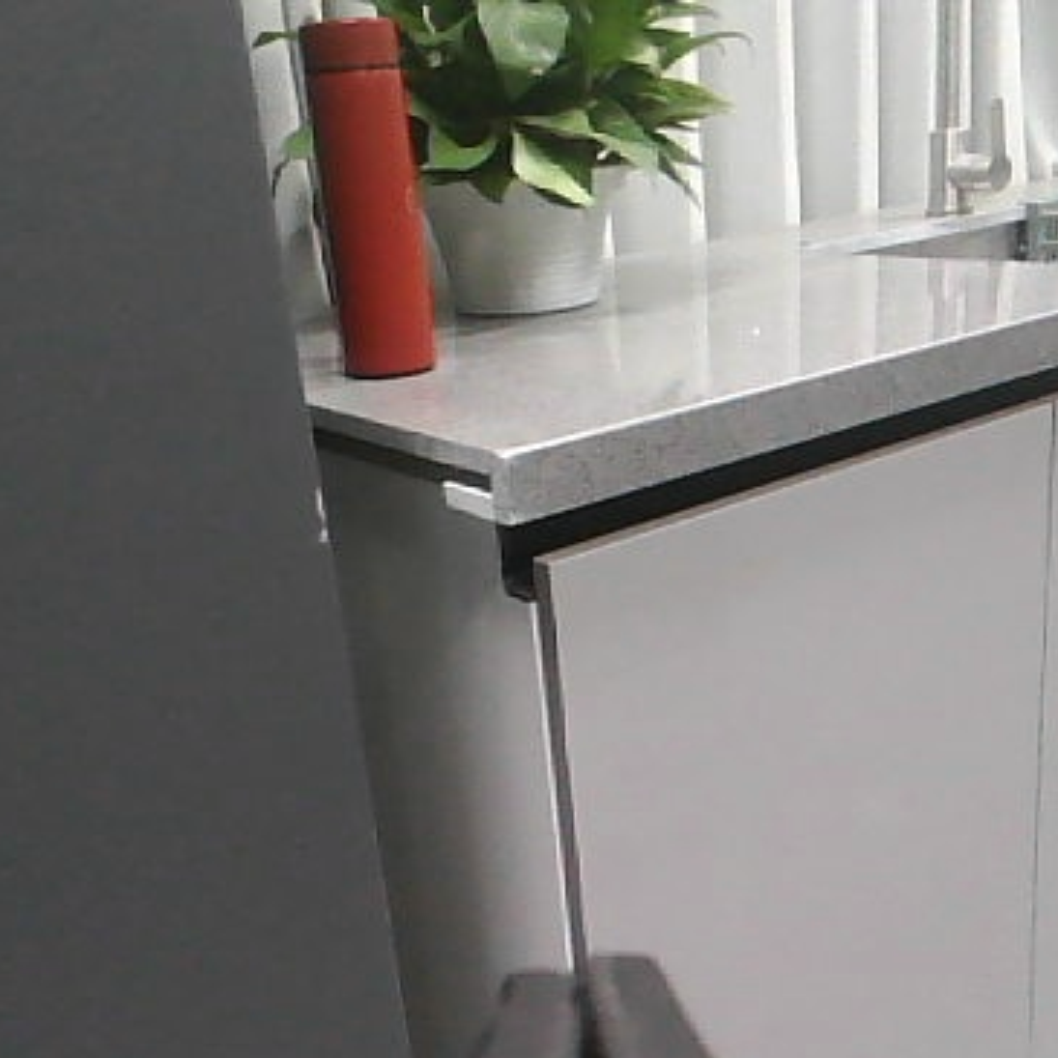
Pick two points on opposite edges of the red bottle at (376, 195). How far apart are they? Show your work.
Physical size ≈ 6.7 cm
Endpoints: (319, 204), (420, 190)
Apparent size = √((420 − 319)² + (204 − 190)²) = 102 px
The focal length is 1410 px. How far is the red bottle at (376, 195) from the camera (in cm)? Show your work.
Depth = focal length × physical size / apparent size = 1410 × 6.7 / 102 = 92.6 cm
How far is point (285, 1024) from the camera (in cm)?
72.4
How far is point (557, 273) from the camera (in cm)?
115.5
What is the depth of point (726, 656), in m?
0.91
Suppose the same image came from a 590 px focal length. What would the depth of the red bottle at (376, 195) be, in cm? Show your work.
Depth = focal length × physical size / apparent size = 590 × 6.7 / 102 = 38.8 cm
